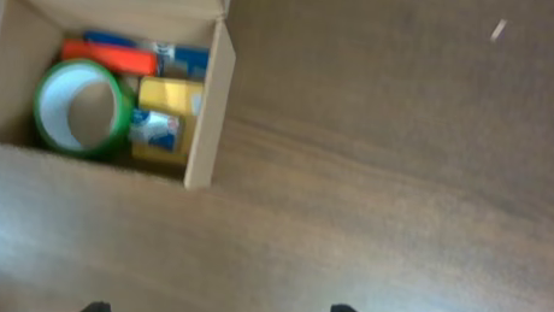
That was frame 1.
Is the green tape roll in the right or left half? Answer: left
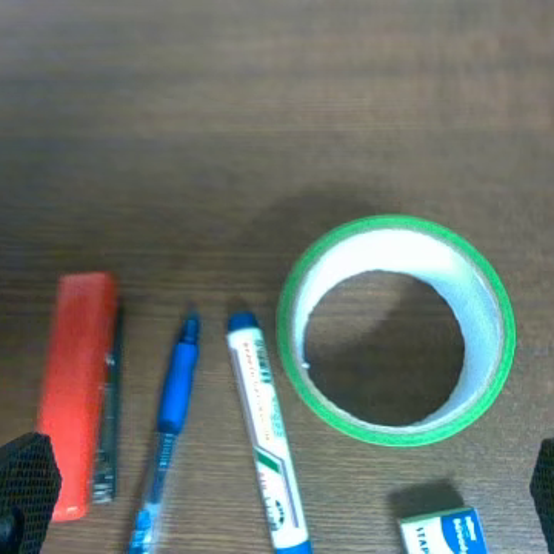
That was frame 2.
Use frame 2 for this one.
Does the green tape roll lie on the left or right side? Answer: right
